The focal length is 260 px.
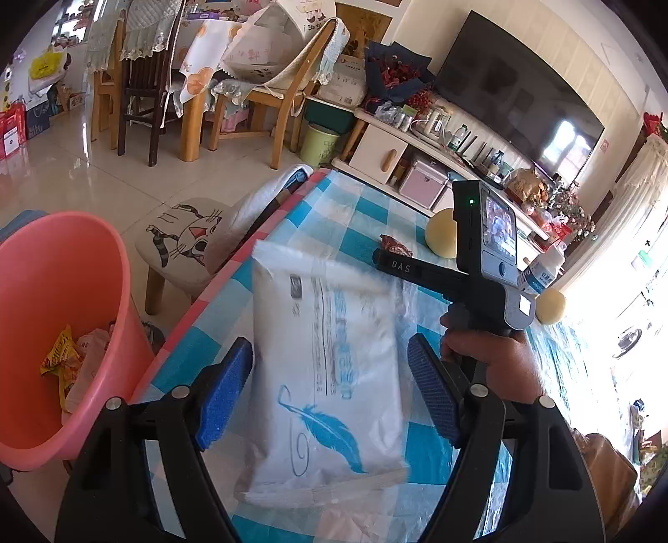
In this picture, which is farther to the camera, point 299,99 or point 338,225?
point 299,99

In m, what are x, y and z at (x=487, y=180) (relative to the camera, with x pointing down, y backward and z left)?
(-0.557, -1.259, -0.949)

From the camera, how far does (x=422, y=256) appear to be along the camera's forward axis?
0.375 m

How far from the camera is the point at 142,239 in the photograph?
1.428 feet

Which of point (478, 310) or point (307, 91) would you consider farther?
point (307, 91)

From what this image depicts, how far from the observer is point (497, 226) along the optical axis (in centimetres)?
18.1

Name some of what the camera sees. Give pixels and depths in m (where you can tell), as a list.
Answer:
- table (346, 208): 0.389 m
- pink bucket (62, 272)

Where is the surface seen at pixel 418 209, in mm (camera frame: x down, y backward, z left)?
(-375, -1426, -526)

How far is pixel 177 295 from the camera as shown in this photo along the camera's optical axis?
0.658 metres

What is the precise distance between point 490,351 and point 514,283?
0.079 metres

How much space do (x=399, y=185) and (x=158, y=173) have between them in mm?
1329

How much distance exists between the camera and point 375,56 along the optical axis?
103.3 cm

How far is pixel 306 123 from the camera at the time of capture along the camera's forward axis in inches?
55.35

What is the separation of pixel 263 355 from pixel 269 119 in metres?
1.934

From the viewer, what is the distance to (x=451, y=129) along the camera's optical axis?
1324 millimetres

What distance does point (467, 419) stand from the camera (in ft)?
0.200

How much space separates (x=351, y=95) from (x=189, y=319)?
1541mm

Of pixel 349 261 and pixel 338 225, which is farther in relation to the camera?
pixel 338 225
